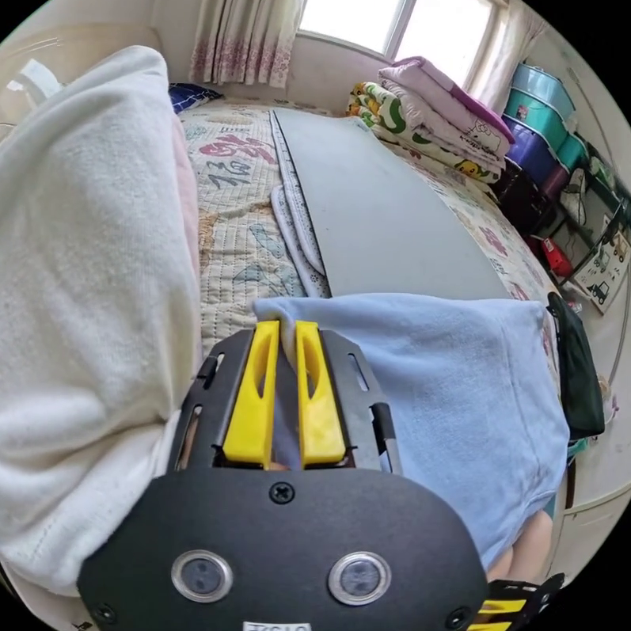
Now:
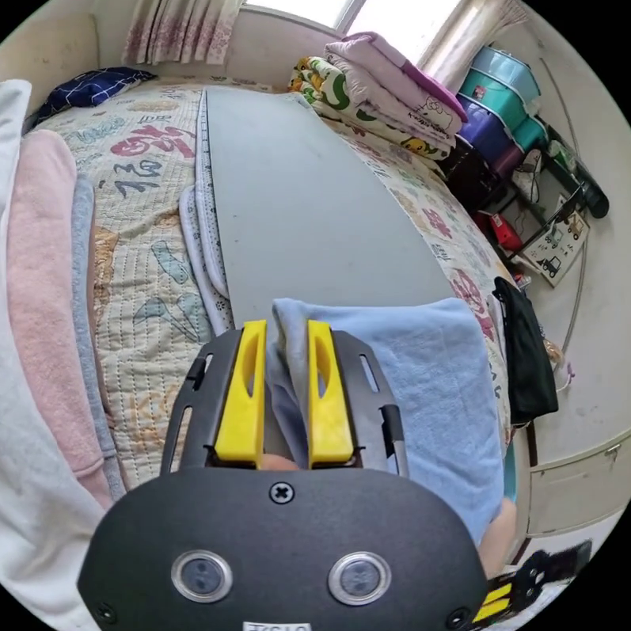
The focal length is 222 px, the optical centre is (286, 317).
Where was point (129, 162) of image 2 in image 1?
[220, 161]
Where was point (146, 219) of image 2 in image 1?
[242, 206]
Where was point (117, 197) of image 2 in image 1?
[211, 187]
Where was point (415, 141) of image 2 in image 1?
[468, 163]
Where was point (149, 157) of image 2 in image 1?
[237, 159]
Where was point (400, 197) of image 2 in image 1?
[458, 214]
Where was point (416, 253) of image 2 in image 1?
[477, 261]
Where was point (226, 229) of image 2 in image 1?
[317, 219]
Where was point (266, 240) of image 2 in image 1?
[352, 232]
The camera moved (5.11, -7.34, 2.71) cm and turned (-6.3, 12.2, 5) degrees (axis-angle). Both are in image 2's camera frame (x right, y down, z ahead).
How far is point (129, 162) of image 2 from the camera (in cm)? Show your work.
Same point in image 1: (220, 161)
Lens distortion: too large to triangulate
Estimated depth ≈ 33.0 cm
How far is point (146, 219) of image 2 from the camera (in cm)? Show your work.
Same point in image 1: (242, 206)
Lens distortion: too large to triangulate
Estimated depth ≈ 29.8 cm
